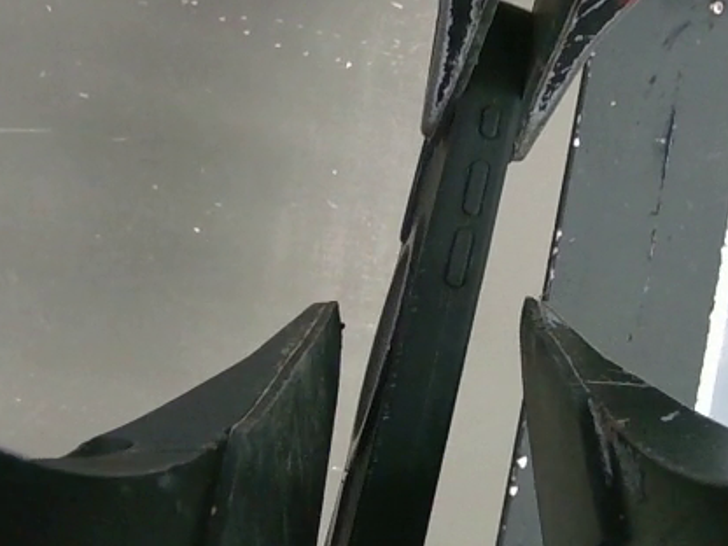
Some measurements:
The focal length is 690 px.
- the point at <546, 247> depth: 38 centimetres
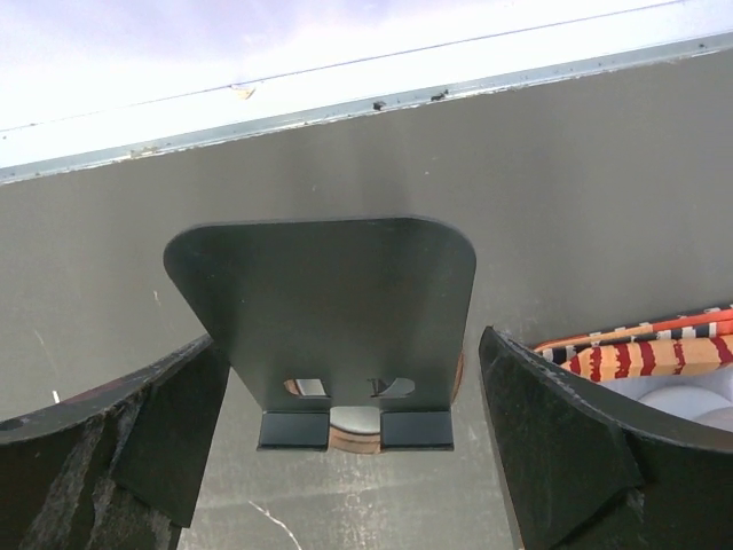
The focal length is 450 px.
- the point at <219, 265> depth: 9 centimetres
